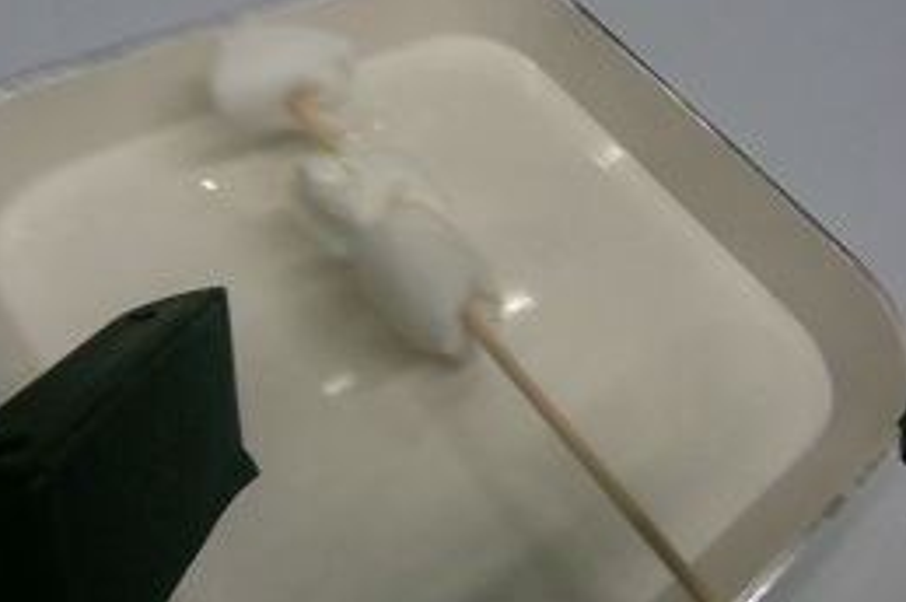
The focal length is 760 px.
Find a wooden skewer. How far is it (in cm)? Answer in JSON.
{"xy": [470, 316], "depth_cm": 13.9}
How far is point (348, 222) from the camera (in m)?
0.13
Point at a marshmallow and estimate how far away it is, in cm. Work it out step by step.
Pixel: (281, 61)
Opposite edges: (208, 82), (348, 82)
Apparent size = 348 - 208 = 140 px
Physical size ≈ 2.7 cm
Depth = focal length × physical size / apparent size = 760 × 2.7 / 140 = 14.7 cm
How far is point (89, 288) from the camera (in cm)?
14.0
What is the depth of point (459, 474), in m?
0.14
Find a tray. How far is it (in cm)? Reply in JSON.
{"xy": [425, 579], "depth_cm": 12.6}
